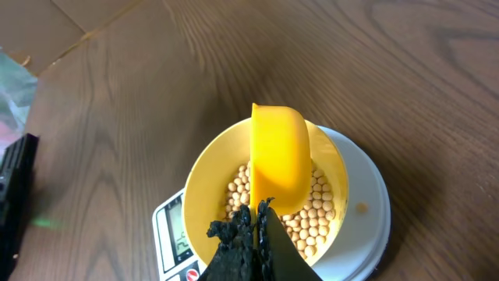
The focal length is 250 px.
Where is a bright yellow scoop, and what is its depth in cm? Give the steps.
Location: (281, 164)
Edges: (251, 159), (310, 160)
Size in the image = sqrt((310 - 251)^2 + (160 - 159)^2) = 59 px
Physical size ≈ 3.1 cm
Depth = focal length * physical size / size in the image = 250 * 3.1 / 59 = 13.1 cm
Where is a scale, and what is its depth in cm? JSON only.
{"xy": [348, 261], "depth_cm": 16.8}
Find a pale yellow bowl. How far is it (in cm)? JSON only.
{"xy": [224, 155], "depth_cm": 21.5}
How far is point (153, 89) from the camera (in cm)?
45.5
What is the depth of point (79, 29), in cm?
75.2
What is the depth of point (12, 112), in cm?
84.4
